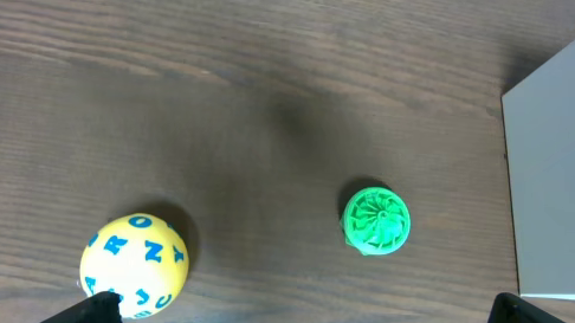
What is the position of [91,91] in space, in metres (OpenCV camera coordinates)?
(-0.164, -0.058, 0.329)

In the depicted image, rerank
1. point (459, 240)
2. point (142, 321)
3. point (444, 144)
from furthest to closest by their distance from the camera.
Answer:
point (444, 144) → point (459, 240) → point (142, 321)

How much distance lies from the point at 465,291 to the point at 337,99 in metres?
0.196

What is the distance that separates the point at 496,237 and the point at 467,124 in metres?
0.106

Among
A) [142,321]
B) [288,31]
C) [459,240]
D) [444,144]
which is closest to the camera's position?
[142,321]

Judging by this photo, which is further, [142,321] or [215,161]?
[215,161]

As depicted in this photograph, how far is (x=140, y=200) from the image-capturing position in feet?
0.992

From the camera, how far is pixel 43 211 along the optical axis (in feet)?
0.960

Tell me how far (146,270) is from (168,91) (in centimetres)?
16.5

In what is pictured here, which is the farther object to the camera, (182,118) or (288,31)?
(288,31)

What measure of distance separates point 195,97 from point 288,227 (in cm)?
13.7

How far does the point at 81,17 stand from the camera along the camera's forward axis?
1.153 feet

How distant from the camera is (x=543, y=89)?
31.0 centimetres

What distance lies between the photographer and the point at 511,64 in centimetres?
38.5

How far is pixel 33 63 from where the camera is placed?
13.06 inches

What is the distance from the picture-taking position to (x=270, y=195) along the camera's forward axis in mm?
314

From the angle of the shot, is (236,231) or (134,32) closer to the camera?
(236,231)

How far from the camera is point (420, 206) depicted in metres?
0.325

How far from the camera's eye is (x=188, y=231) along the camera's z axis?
29.9 centimetres

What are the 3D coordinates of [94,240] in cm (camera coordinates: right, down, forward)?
(-12.0, 4.9, 23.9)

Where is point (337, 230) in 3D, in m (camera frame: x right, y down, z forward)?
(0.041, 0.056, 0.311)

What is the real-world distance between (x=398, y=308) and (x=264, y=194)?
13.9 centimetres

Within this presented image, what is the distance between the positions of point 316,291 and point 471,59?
0.899 ft
